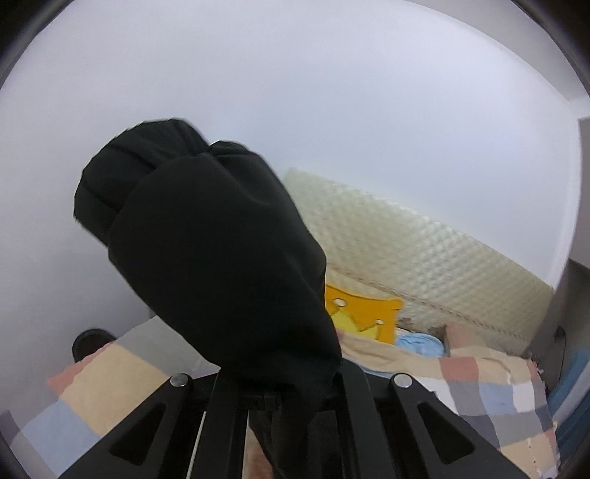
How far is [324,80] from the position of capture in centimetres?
88.8

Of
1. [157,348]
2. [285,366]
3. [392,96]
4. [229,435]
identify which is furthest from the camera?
[392,96]

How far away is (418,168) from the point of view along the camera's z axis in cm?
87.2

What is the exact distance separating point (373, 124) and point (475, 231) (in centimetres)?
71.3

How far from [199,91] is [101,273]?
3.095ft

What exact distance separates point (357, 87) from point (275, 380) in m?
1.220

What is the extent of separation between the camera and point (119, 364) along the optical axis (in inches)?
15.00

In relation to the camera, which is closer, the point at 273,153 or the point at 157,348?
the point at 157,348

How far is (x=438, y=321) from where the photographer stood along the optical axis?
902 mm

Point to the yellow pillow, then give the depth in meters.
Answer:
(365, 313), 0.818 meters

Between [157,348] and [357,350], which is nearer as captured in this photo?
[157,348]

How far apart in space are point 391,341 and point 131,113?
1.290 meters

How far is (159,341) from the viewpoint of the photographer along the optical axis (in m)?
0.505

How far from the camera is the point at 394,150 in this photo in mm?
889

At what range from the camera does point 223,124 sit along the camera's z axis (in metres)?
1.120

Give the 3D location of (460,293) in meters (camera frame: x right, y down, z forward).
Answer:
(0.797, 0.168, 0.851)

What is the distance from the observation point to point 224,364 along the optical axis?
0.073 m

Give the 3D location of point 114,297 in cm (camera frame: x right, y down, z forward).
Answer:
(-82.8, 18.6, 80.7)

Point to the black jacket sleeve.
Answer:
(207, 258)
